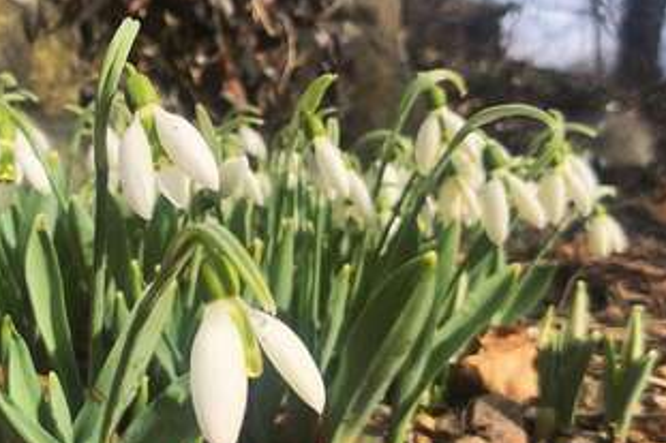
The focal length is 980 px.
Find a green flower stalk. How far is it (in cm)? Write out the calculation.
Pixel: (564, 364)
Edges: (549, 437), (579, 283)
Size in pixels = sqrt((579 - 549)**2 + (437 - 283)**2) = 157 px
Actual size ~ 3.7 cm
Depth = focal length * actual size / size in pixels = 980 * 3.7 / 157 = 23.1 cm
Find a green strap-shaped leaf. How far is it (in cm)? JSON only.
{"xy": [377, 352], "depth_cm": 18.7}
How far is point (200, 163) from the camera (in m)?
0.156
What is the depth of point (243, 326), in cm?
13.7
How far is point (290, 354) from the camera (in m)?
0.137
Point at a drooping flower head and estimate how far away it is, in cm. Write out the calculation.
Pixel: (236, 364)
Edges: (202, 435), (277, 319)
Size in pixels = sqrt((277 - 202)**2 + (435 - 319)**2) = 138 px
Actual size ~ 1.9 cm
Depth = focal length * actual size / size in pixels = 980 * 1.9 / 138 = 13.5 cm
